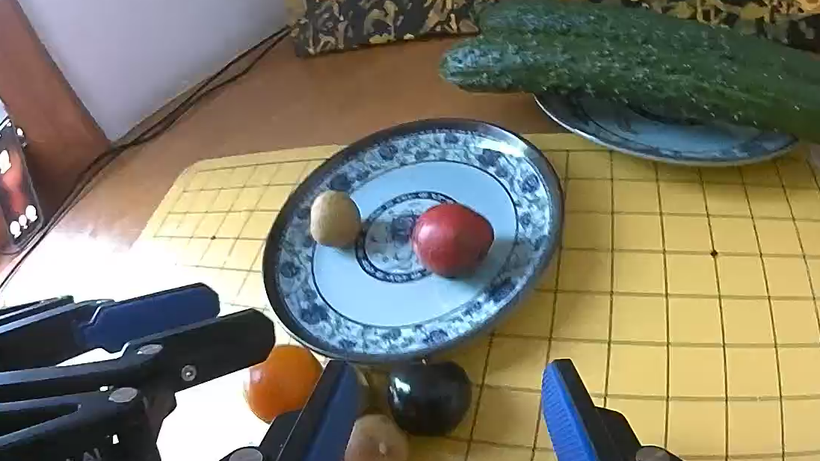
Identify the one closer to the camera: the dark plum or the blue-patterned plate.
the dark plum
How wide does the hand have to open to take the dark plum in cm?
about 3.0 centimeters
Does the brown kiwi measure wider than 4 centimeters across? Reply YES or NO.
NO
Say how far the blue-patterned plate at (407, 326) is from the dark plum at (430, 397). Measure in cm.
about 4.6 centimeters
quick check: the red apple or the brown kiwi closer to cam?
the red apple
